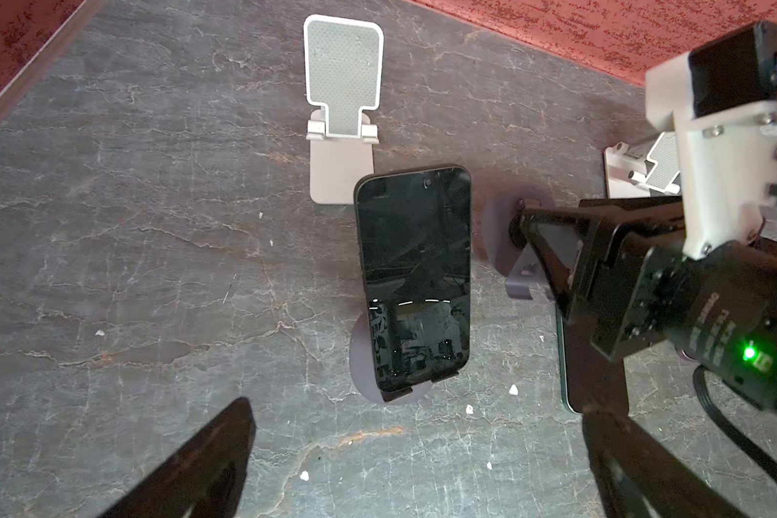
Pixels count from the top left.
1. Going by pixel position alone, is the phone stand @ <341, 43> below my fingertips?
No.
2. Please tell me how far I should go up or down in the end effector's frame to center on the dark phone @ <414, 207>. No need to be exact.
0.01 m up in the tool frame.
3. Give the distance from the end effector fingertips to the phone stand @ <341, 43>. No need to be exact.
0.28 m from the fingertips.
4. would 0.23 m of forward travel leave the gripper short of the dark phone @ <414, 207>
no
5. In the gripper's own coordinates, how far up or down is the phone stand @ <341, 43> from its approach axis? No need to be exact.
You'd move 0.09 m up.
